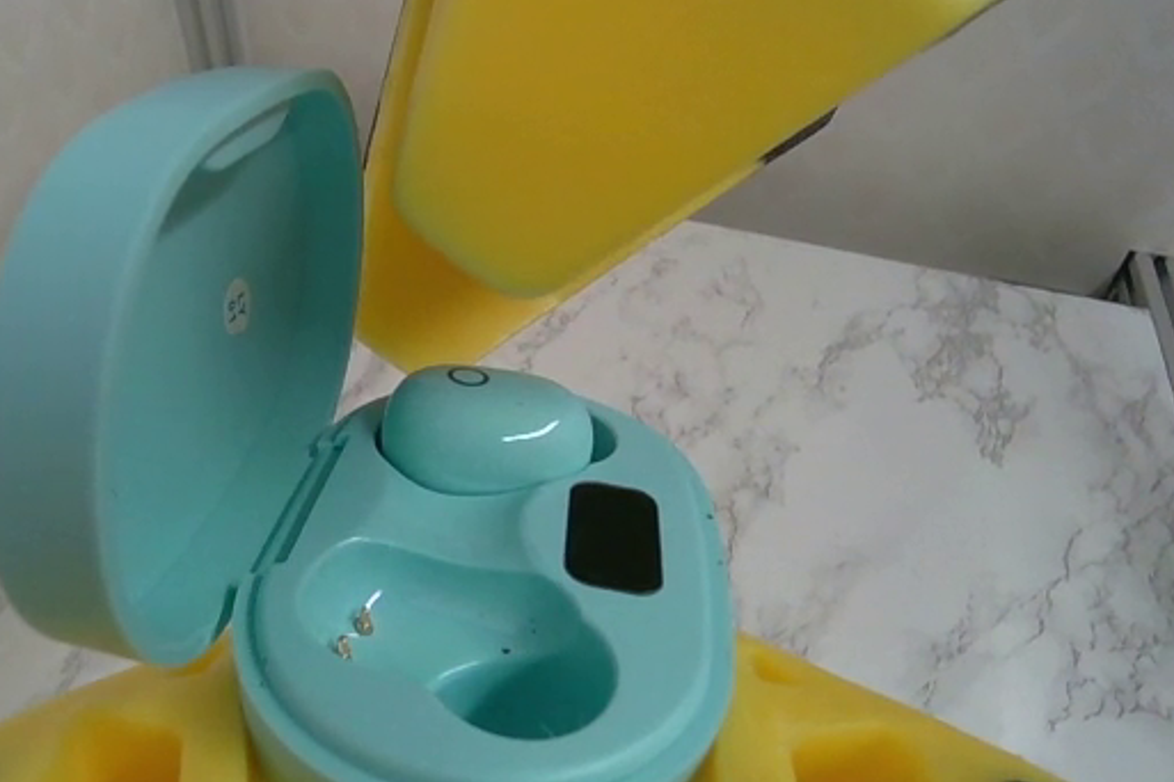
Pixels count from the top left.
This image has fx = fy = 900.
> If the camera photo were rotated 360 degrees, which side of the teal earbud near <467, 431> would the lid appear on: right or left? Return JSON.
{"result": "left"}
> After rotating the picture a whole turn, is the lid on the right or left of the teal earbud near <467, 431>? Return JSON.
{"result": "left"}
